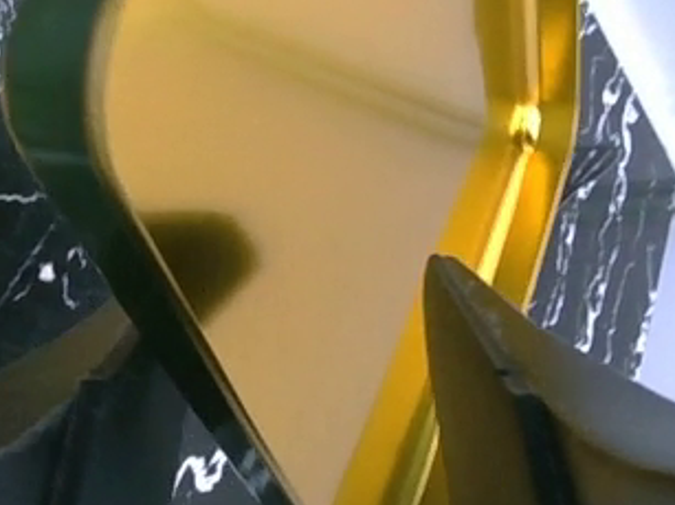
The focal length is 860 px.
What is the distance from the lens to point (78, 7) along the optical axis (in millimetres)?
68

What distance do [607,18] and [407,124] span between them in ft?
1.898

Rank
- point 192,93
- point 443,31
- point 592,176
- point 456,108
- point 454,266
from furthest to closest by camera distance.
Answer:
point 592,176 > point 456,108 > point 443,31 > point 454,266 > point 192,93

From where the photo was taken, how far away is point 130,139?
0.331 ft

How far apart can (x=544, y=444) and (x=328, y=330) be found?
99mm

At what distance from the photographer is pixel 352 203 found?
0.173 meters

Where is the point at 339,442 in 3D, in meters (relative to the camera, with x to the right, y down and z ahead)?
(0.000, 0.040, 0.188)

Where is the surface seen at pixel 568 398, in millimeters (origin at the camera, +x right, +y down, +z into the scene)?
(23, 14, 88)

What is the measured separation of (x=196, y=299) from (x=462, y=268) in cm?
4.3

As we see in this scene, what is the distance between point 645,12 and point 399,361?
598 millimetres

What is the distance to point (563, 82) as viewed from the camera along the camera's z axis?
0.270 meters

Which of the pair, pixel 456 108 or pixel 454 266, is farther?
pixel 456 108

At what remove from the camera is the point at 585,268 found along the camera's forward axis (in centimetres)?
66.7

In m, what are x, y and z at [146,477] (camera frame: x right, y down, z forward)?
(-0.024, 0.027, 0.108)

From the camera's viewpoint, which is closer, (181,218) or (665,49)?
(181,218)

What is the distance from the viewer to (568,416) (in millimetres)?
81

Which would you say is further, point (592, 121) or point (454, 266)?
point (592, 121)

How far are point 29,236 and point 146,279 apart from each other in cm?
25.4

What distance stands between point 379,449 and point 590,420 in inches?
5.34

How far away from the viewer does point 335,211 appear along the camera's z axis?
165 millimetres

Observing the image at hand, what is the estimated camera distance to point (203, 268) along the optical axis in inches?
4.82

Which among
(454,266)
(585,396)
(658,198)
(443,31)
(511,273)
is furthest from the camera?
(658,198)

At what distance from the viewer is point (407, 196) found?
206 millimetres
